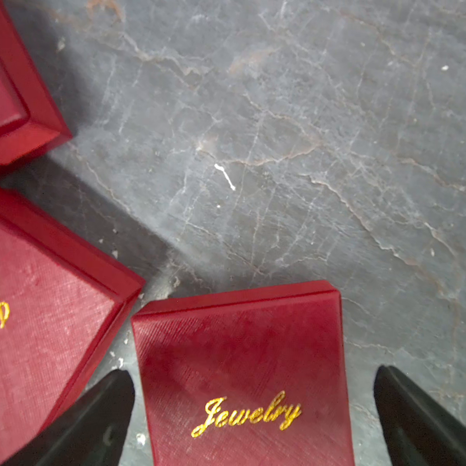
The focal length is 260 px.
<question>to point at the red textured jewelry box at <241, 355> how must the gripper move in left right and up down
Report lengths in mm.</question>
<answer>5 millimeters left, then 1 millimeter up</answer>
<question>What is the depth gap between the gripper fingertips and the red textured jewelry box at <241, 355>, along the approach direction only (mm)?</question>
<answer>9 millimeters</answer>
